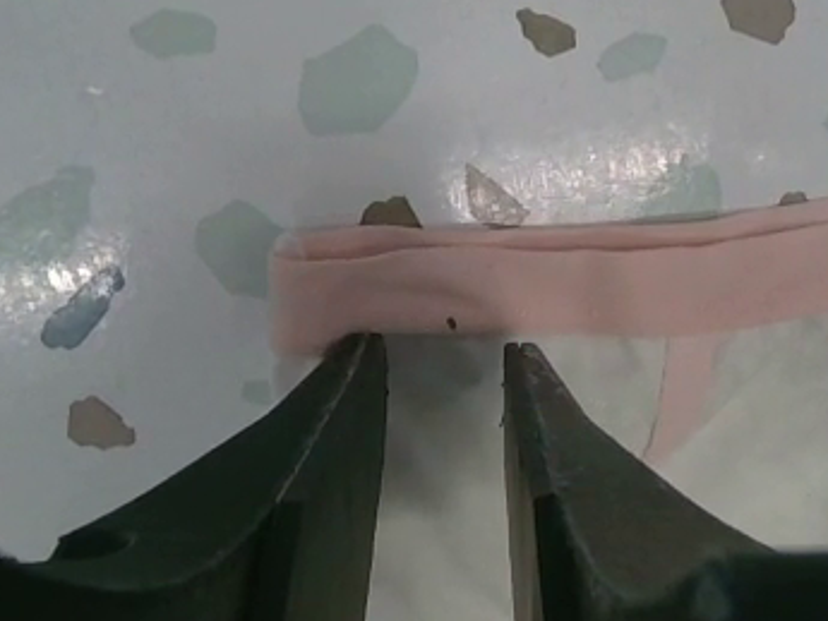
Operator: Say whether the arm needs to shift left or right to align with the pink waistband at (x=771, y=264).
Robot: right
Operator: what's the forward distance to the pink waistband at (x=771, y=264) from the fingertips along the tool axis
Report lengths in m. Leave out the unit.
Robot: 0.022
